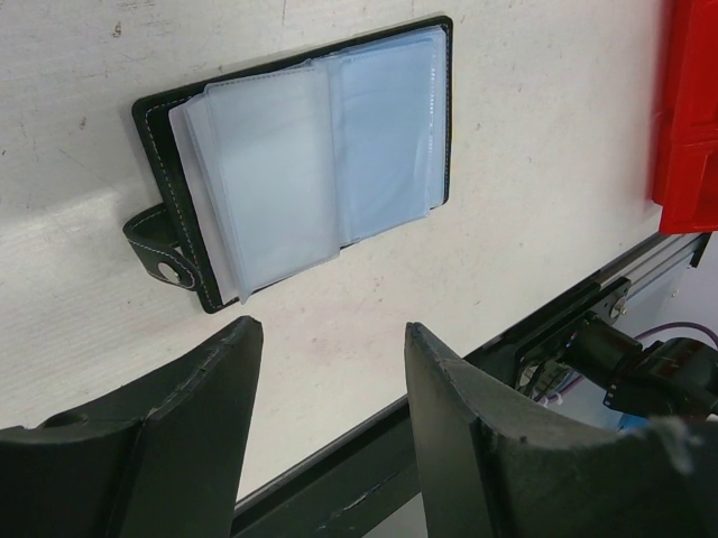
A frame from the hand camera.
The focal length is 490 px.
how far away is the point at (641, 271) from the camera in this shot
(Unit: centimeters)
Depth: 59.6 cm.
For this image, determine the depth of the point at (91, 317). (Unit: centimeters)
Around 20.2 cm.
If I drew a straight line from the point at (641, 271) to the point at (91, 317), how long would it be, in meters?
The distance is about 0.604 m.
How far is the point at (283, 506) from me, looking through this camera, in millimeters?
I'd say 356 mm.
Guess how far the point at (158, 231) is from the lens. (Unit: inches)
I'd estimate 7.7 in.
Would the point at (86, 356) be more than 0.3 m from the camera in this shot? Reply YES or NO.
NO
